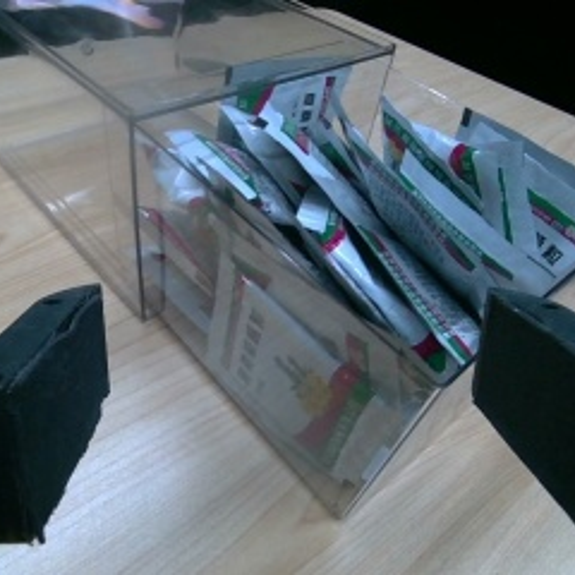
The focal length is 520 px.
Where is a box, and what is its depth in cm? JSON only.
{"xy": [106, 77], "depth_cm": 20.7}
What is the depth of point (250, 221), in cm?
16.2
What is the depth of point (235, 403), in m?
0.234
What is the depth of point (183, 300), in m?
0.228
